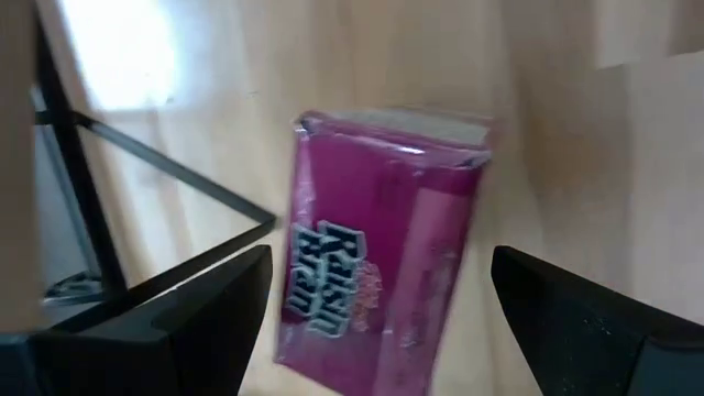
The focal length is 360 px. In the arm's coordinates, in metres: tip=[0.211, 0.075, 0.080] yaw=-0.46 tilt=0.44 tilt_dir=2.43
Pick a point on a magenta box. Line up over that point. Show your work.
Magenta box: pixel (375, 248)
Going straight down, the gripper lands at: (387, 263)
Error right in the picture ≈ 0.007 m, after correcting for the viewing angle (in raw pixels, the point is left of the landing spot)
Error up in the picture ≈ 0.017 m
Picture right, in the arm's axes = (cos(yaw), sin(yaw)) = (cos(-0.46), sin(-0.46)) = (0.896, -0.444)
Picture up, in the arm's axes = (-sin(yaw), cos(yaw)) = (0.444, 0.896)
Move = error right × picture right + error up × picture up = 0.007 × (0.896, -0.444) + 0.017 × (0.444, 0.896) = (0.014, 0.012) m
Goal = tip + move = (0.211, 0.075) + (0.014, 0.012) = (0.225, 0.087) m
Distance to move = √(0.014² + 0.012²) = 0.018 m
Already lined up (within 0.02 m)? 0.018 < 0.02, so yes
